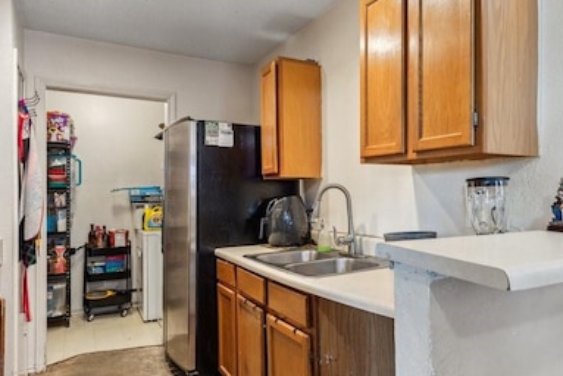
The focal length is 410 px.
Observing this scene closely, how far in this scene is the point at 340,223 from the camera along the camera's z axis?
2652 millimetres

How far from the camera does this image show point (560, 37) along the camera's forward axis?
1.18 m

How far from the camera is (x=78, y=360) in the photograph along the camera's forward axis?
3217 mm

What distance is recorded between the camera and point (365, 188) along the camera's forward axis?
2.40 meters

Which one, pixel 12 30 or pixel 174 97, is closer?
pixel 12 30

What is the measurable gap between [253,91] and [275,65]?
3.42ft

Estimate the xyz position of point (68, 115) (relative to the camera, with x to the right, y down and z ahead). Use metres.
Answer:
(-2.09, -0.73, 4.36)

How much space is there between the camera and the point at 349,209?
239 cm

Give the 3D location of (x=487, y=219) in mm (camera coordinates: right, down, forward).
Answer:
(757, 116, 1435)

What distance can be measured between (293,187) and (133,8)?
5.19 ft

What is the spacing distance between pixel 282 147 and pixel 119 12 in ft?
4.54

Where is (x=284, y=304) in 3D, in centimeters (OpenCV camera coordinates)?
(2, 51, 182)

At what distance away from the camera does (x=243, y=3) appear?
105 inches

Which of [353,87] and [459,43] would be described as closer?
[459,43]

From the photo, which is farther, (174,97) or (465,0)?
(174,97)

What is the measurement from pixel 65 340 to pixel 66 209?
1172 millimetres

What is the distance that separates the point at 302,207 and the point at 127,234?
2.63 meters

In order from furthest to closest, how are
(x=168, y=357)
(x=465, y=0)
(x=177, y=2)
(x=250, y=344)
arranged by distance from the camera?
(x=168, y=357) > (x=177, y=2) > (x=250, y=344) > (x=465, y=0)

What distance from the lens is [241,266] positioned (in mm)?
2297

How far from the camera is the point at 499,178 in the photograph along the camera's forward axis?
1.38 metres

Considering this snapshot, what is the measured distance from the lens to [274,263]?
232 centimetres

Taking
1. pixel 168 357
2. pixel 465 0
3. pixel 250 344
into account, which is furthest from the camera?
pixel 168 357

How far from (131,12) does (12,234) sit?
1.54m
